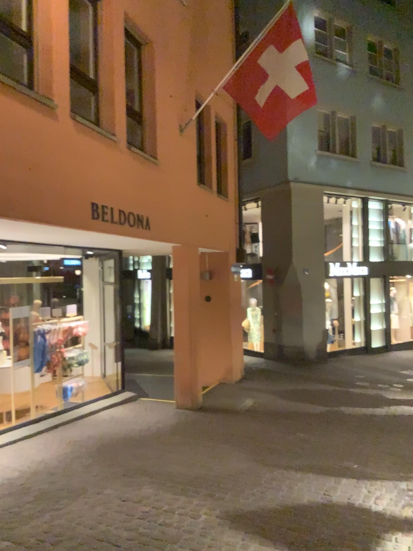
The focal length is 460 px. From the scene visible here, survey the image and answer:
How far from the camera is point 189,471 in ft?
14.2

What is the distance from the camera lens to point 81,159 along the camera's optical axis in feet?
14.9

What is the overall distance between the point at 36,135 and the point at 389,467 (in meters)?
4.52

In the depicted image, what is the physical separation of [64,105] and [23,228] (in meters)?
1.24

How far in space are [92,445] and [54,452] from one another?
40cm

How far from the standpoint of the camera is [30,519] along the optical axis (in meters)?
3.35

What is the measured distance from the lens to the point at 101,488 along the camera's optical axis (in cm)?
391

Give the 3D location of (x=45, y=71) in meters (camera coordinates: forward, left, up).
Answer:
(4.14, 1.44, 1.78)

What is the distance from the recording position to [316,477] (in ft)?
14.0

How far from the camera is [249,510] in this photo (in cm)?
364

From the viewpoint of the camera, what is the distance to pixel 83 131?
4.62 metres

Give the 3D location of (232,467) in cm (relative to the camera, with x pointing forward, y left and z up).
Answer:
(447, -26, -191)

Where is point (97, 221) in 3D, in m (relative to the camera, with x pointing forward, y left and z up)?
(4.66, 1.10, 0.48)

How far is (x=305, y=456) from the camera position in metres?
4.78

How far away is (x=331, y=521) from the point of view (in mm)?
3500
